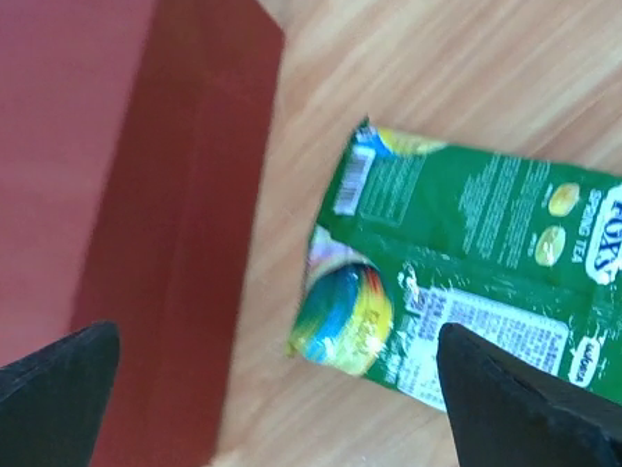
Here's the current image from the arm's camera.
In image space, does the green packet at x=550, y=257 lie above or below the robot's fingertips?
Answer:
above
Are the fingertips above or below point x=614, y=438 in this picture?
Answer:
above
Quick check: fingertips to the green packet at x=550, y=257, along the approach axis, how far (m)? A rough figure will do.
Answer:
0.08
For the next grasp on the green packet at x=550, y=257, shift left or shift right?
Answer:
right
